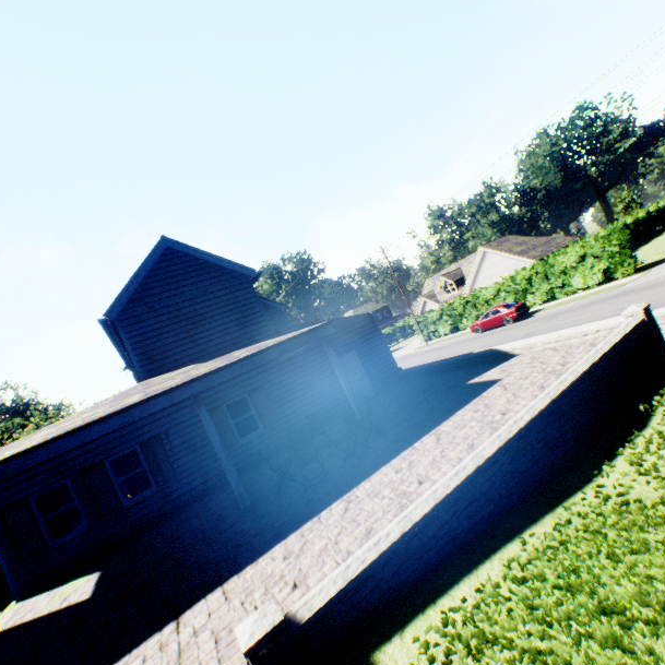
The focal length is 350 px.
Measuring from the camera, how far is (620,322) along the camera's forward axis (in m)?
8.52

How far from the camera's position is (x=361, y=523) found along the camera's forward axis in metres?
5.47

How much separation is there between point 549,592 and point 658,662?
922 mm

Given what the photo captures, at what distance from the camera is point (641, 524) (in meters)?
3.73

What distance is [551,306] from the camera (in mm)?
25760

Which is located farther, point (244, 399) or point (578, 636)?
point (244, 399)

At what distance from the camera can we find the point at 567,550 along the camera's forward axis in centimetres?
382

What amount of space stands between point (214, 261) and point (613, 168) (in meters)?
99.0

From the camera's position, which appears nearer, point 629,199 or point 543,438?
point 543,438

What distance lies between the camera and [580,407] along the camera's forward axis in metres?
6.35

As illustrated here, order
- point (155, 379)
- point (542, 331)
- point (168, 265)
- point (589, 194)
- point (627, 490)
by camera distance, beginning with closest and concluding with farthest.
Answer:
point (627, 490)
point (155, 379)
point (168, 265)
point (542, 331)
point (589, 194)

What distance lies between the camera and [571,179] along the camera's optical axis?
76.4 meters

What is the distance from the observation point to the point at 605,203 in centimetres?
7805

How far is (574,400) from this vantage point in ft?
20.8

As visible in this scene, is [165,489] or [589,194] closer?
[165,489]

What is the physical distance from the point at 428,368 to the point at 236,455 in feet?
27.9

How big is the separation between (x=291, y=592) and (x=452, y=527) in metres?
2.32

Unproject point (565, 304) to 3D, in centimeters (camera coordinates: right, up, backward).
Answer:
(1622, 194, -2418)

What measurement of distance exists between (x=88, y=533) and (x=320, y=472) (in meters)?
7.92

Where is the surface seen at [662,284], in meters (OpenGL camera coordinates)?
(16.74, 2.41, -17.54)

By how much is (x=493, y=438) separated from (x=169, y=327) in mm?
11730

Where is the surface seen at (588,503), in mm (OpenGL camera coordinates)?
(3304, -2225, -4439)

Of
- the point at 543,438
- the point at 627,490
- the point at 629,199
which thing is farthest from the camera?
the point at 629,199
